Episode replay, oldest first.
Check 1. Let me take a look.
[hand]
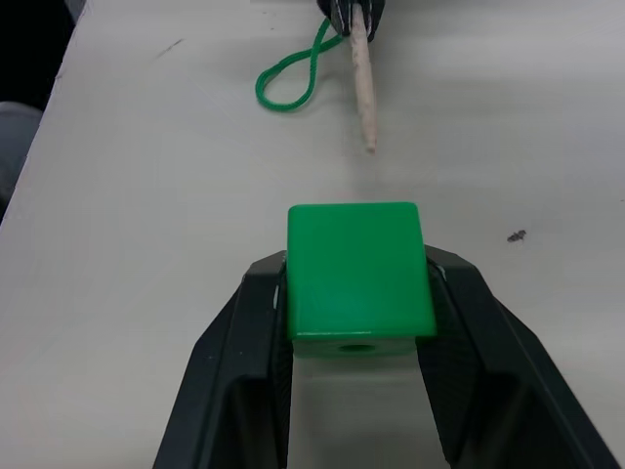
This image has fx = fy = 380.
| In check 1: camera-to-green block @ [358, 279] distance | 0.08 m. |
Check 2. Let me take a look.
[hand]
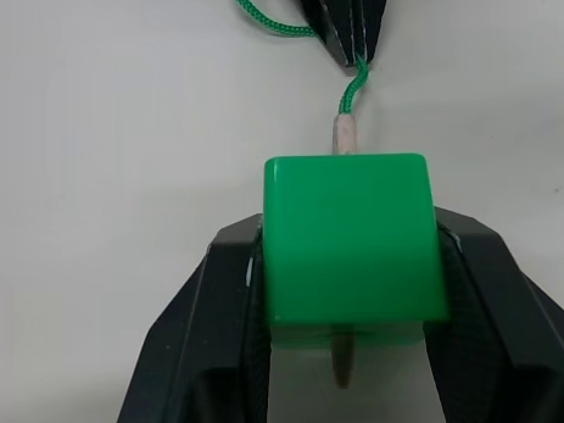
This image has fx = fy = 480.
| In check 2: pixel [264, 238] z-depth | 0.08 m. |
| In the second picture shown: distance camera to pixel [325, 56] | 0.13 m. |
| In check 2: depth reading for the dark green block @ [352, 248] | 0.07 m. |
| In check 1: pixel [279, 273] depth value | 0.08 m. |
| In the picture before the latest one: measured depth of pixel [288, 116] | 0.14 m. |
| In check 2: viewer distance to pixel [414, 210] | 0.08 m. |
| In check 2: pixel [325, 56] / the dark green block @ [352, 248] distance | 0.07 m. |
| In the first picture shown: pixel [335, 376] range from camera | 0.08 m. |
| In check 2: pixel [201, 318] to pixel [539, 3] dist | 0.13 m. |
